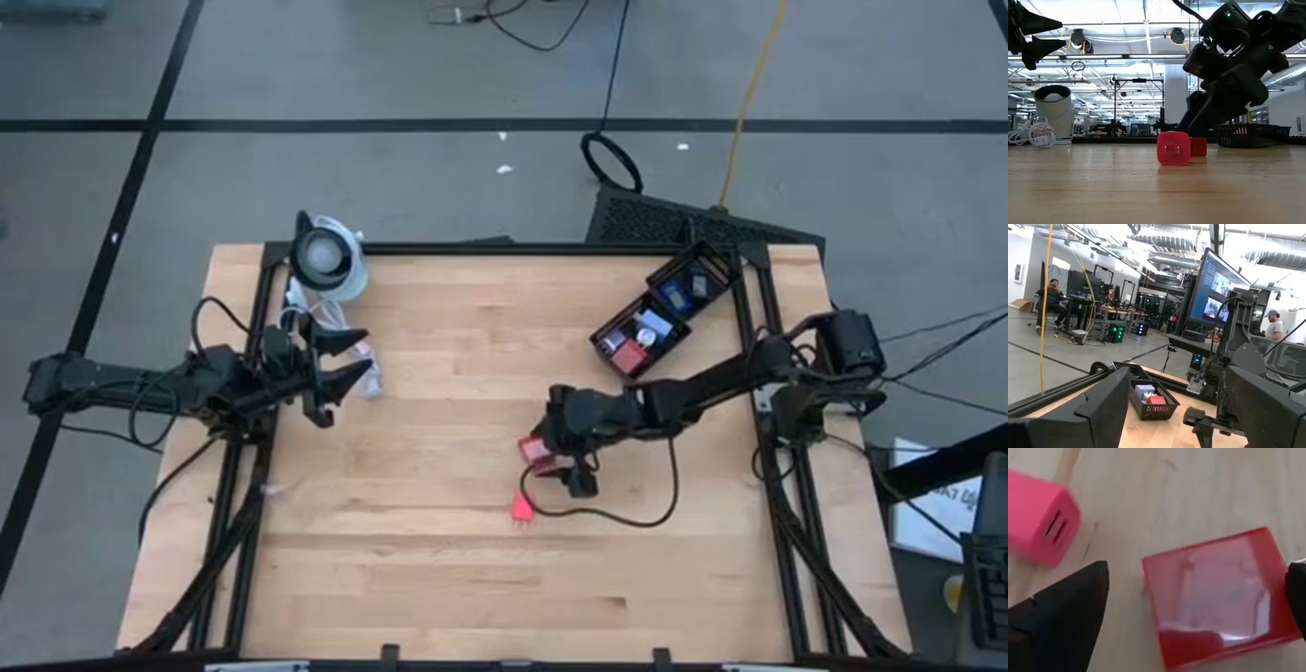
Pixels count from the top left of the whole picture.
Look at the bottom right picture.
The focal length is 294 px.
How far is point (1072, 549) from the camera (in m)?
0.144
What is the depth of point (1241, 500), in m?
0.152
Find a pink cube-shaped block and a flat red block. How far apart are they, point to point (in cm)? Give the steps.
Pink cube-shaped block: pixel (1016, 516), depth ≈ 11.7 cm
Flat red block: pixel (1220, 598), depth ≈ 10.6 cm
Gap in the image plane ≈ 8.5 cm
Depth gap = 11.7 − 10.6 = 1.1 cm
Total distance = √(gap in the image plane² + depth gap²) = √(8.5² + 1.1²) = 8.6 cm
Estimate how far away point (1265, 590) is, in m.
0.106
